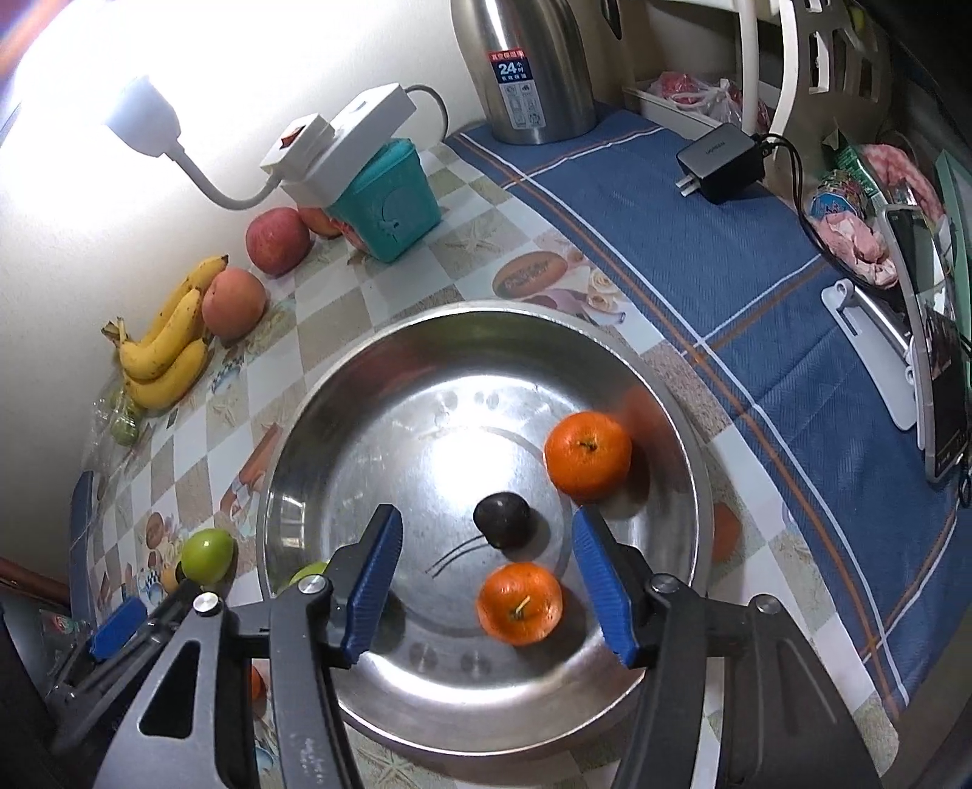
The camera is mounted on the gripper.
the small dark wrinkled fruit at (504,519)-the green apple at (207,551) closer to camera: The small dark wrinkled fruit
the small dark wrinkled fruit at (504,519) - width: 1.0 inches
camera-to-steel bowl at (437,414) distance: 8.5 inches
